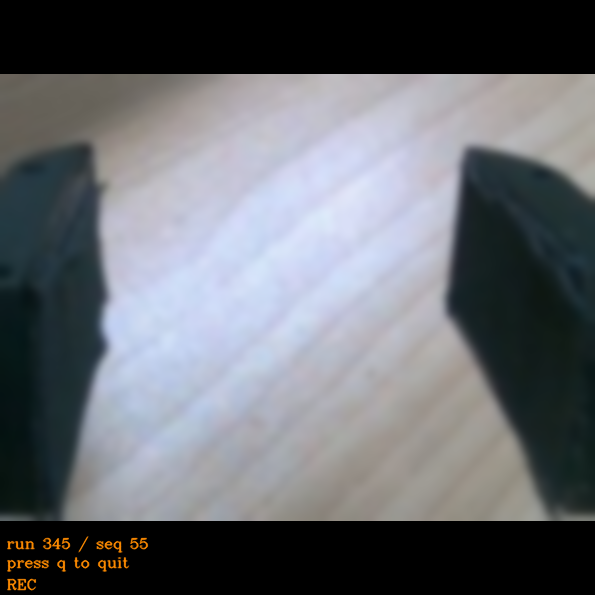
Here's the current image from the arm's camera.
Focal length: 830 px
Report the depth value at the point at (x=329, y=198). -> Depth: 163 millimeters.
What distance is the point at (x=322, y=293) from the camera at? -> Close to 154 millimeters.
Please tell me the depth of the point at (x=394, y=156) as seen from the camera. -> The point at (x=394, y=156) sits about 171 millimeters away.
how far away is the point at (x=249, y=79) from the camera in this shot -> Looks like 170 millimeters.
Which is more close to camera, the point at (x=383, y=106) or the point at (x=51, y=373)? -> Should be the point at (x=51, y=373).
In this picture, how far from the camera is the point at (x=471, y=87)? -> 185 millimeters, roughly.
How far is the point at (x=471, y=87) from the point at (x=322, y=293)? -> Close to 65 millimeters.
